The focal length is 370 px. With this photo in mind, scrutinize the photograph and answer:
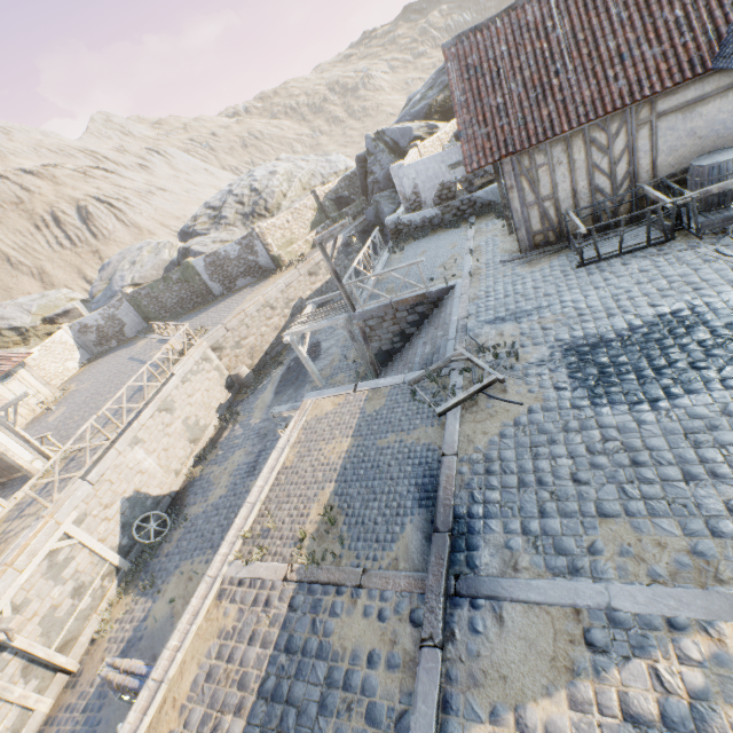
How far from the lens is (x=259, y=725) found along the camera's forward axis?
4543 mm

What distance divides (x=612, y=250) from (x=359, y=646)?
10140 mm

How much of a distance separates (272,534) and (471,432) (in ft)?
13.8

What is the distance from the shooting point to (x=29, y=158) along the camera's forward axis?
62.9 m

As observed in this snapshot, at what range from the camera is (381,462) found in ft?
23.6

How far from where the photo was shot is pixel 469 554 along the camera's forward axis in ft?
16.6

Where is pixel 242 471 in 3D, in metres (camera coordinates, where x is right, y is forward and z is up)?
(-4.96, 14.63, -4.18)

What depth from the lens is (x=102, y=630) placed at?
11047 millimetres

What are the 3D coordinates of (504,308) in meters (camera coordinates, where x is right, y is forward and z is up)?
(3.61, 9.58, 1.51)

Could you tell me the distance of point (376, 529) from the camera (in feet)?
19.9

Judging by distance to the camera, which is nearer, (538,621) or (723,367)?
(538,621)

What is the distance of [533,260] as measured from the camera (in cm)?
1095

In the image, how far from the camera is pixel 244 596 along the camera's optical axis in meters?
6.10

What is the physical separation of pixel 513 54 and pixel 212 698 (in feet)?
50.3

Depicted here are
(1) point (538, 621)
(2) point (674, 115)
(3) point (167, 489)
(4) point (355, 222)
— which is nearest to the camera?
(1) point (538, 621)

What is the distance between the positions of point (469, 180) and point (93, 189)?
62.8 m

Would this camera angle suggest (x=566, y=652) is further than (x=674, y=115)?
No

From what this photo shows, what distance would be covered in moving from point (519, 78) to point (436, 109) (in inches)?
827

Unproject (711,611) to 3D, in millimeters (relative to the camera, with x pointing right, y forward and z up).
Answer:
(3434, 3645, -2432)

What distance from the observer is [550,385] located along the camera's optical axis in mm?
6855

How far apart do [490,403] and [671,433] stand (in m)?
2.73

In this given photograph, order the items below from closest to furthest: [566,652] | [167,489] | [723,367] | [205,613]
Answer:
[566,652] → [723,367] → [205,613] → [167,489]
